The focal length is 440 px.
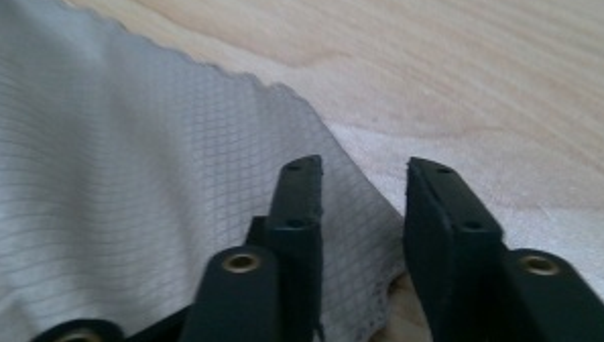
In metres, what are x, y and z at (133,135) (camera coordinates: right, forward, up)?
(-0.045, 0.121, 0.009)

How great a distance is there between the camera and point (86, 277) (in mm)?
96

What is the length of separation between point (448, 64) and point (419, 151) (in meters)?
0.033

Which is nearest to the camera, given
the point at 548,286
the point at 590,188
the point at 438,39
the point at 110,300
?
the point at 548,286

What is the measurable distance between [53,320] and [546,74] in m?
0.145

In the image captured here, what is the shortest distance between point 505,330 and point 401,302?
32 mm

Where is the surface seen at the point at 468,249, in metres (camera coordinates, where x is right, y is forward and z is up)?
(0.027, 0.069, -0.013)

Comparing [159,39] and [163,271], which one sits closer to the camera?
[163,271]

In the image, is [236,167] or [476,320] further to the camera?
[236,167]

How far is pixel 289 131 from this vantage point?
11.7 centimetres

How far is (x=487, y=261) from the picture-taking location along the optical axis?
0.070 meters

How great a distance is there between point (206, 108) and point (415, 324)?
3.02 inches

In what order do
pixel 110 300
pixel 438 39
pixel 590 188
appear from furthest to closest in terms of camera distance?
1. pixel 438 39
2. pixel 590 188
3. pixel 110 300

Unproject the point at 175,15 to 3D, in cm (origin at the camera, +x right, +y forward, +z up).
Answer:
(-4.4, 15.9, 5.5)

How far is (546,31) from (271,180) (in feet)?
0.341

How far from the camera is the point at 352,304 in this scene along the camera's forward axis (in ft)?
0.299

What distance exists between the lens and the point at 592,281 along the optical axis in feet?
0.345

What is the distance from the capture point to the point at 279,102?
5.19 inches

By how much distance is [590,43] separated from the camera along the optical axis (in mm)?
135

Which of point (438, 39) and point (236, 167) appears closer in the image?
point (236, 167)

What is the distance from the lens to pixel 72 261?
0.317ft

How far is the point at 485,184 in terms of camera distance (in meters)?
0.119
